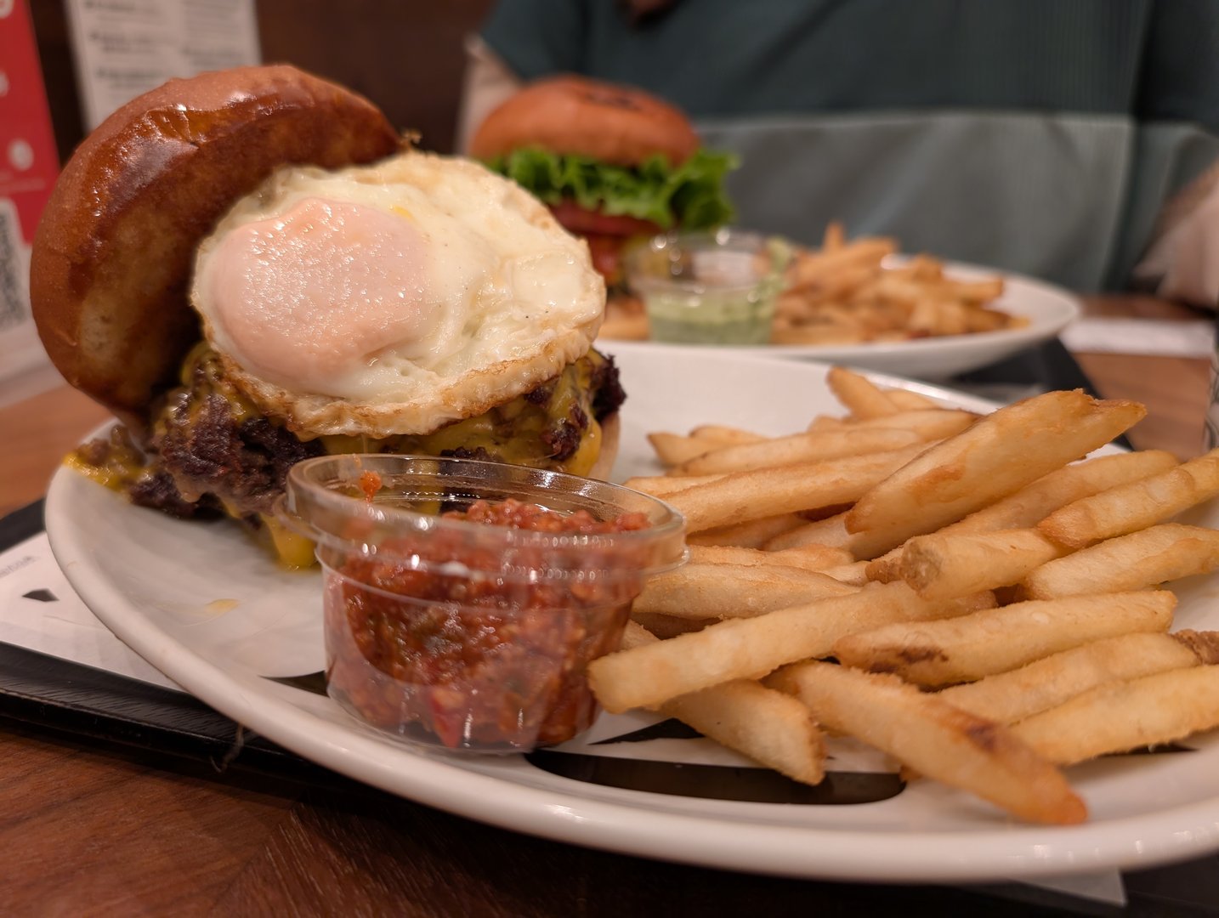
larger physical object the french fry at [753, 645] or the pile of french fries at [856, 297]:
the pile of french fries
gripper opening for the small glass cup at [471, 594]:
6.3 centimeters
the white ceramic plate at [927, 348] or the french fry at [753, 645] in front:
the french fry
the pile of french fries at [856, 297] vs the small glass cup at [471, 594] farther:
the pile of french fries
